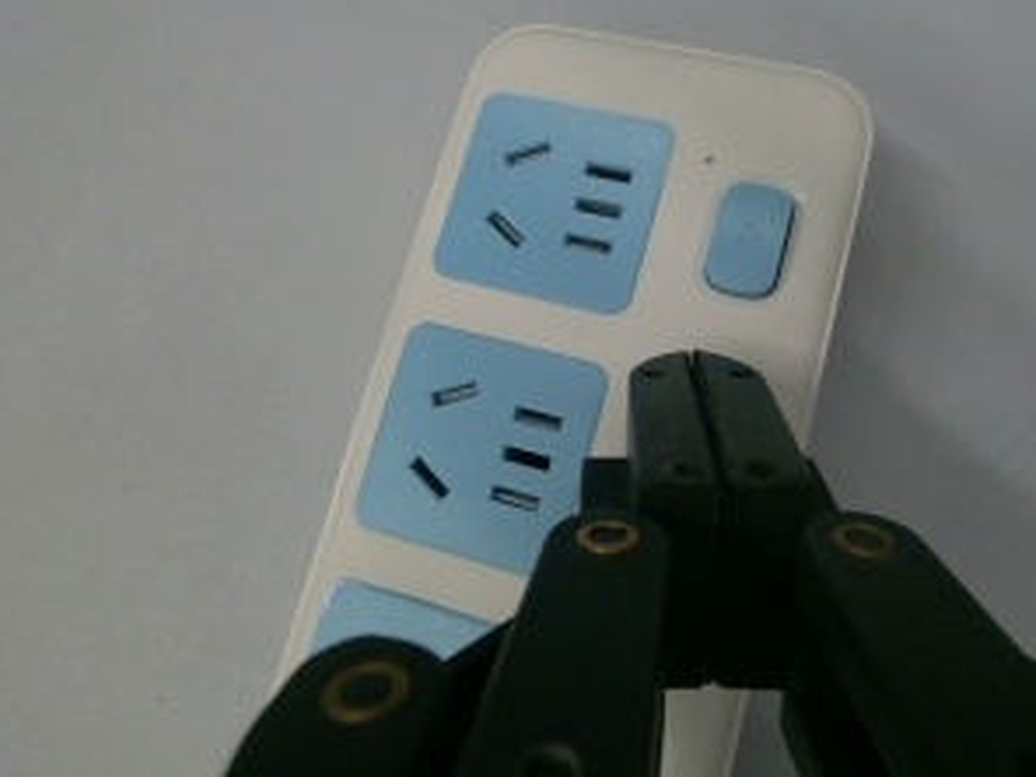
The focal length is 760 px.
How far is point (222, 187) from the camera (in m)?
0.17
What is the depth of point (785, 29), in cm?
15.5
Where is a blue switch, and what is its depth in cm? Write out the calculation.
Location: (750, 239)
Endpoints: (736, 296), (763, 187)
Apparent size = √((763 - 736)² + (296 - 187)²) = 112 px
Real size ≈ 1.8 cm
Distance from the camera = focal length × real size / apparent size = 760 × 1.8 / 112 = 12.2 cm
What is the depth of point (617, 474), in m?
0.09
